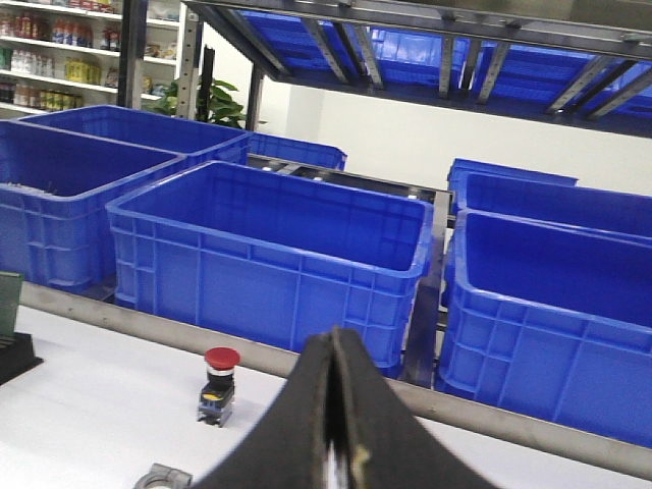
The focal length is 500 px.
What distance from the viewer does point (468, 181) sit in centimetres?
113.6

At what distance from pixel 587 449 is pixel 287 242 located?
0.572 metres

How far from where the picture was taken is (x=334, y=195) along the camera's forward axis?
901mm

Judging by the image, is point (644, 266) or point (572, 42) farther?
point (572, 42)

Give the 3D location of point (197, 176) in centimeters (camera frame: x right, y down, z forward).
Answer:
(-22.2, -9.9, 88.7)

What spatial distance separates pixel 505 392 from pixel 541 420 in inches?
1.92

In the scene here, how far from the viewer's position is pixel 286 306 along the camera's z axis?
65.1cm

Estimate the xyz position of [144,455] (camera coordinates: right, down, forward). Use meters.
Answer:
(-0.173, 0.216, 0.490)

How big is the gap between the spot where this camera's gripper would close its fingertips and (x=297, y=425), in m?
0.041

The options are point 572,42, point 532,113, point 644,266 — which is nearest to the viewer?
point 644,266

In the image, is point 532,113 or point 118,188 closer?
point 118,188

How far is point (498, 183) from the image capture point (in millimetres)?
1126

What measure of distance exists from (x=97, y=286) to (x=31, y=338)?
0.168m

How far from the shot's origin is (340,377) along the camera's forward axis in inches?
3.61

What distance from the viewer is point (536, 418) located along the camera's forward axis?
2.004ft

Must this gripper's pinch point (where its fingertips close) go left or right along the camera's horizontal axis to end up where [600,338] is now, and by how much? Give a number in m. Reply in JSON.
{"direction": "right", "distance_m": 0.302}

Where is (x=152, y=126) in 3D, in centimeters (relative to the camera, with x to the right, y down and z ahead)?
(-44.0, -27.4, 130.1)

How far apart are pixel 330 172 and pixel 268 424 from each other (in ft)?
5.055

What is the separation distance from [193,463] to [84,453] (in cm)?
10.2

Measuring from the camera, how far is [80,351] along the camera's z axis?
0.650 meters

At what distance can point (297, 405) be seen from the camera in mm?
82

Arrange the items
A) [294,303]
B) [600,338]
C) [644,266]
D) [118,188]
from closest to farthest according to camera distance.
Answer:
1. [600,338]
2. [294,303]
3. [118,188]
4. [644,266]

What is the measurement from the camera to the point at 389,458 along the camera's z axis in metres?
0.067

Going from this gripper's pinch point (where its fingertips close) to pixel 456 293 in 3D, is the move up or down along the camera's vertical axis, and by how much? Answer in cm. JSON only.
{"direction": "down", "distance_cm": 4.1}

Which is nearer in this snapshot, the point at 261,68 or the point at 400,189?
the point at 400,189

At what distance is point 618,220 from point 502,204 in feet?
0.783

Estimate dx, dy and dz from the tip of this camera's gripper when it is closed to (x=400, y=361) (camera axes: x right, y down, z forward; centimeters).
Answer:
(10.2, 14.0, 55.9)
